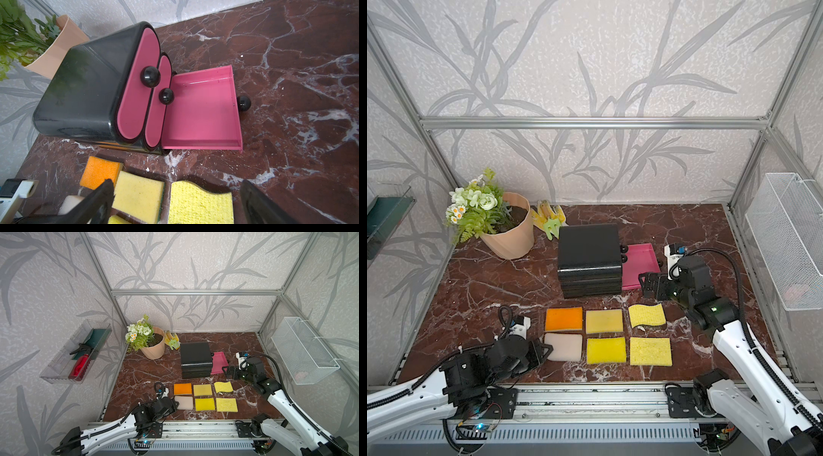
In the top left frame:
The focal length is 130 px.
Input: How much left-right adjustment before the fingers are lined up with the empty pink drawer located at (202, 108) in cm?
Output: right 6.1
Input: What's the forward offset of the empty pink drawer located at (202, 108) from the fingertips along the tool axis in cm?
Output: 21.0
